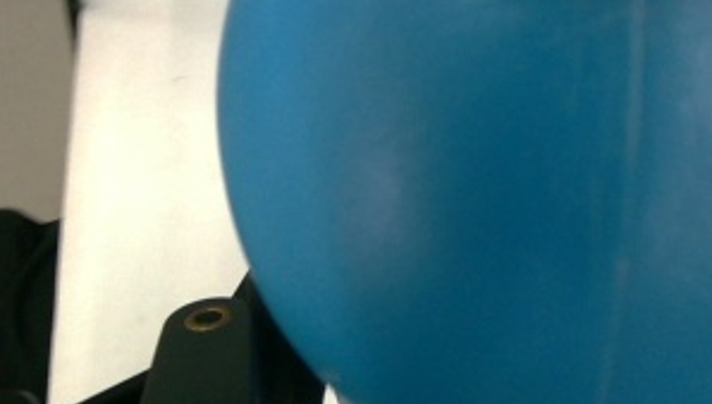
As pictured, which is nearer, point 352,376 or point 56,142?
point 352,376

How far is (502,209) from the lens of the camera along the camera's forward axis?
0.163ft

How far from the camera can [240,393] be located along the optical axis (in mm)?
67

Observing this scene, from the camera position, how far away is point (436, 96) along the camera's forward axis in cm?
5.0

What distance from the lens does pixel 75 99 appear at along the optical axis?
32.9 cm

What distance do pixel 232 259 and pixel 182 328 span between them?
197 mm

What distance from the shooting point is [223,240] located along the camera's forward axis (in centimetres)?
28.1

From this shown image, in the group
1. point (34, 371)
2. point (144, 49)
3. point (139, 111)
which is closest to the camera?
point (139, 111)

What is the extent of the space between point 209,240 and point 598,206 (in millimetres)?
254

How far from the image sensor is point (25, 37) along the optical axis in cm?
124.2

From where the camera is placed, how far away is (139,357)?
257 mm

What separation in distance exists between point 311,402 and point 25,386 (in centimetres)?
40.0

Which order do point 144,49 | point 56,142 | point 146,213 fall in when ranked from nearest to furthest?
1. point 146,213
2. point 144,49
3. point 56,142

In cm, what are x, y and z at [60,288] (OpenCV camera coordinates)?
(-14.7, 4.3, 27.6)

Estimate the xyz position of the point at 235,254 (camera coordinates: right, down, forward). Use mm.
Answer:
(-61, 27, 276)

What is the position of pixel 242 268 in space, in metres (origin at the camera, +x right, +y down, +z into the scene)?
(-0.057, 0.034, 0.272)

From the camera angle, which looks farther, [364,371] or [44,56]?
[44,56]

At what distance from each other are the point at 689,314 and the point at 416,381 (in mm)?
30

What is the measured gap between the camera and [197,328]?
0.082 metres

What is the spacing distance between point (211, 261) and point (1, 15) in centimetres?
132.3

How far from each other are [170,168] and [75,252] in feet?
0.209

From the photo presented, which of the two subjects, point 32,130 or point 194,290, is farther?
point 32,130

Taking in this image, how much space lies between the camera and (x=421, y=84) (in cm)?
5.0
